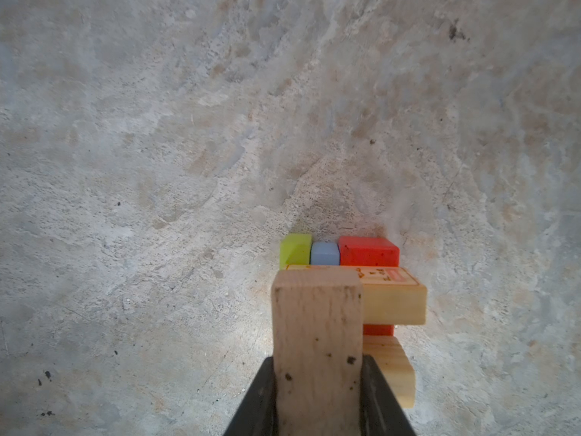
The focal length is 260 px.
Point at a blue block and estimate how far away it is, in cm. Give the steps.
Location: (323, 252)
Endpoints: (310, 253), (339, 254)
Apparent size = sqrt((339 - 310)^2 + (254 - 253)^2) = 29 px
True size: about 1.5 cm
Depth = focal length * true size / apparent size = 260 * 1.5 / 29 = 13.4 cm
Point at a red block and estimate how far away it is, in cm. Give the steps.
Location: (361, 250)
Endpoints: (339, 250), (399, 252)
Apparent size = sqrt((399 - 339)^2 + (252 - 250)^2) = 60 px
True size: about 3.0 cm
Depth = focal length * true size / apparent size = 260 * 3.0 / 60 = 13.0 cm
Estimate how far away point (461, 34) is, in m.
0.143
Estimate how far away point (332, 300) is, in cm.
8.1
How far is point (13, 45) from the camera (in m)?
0.149
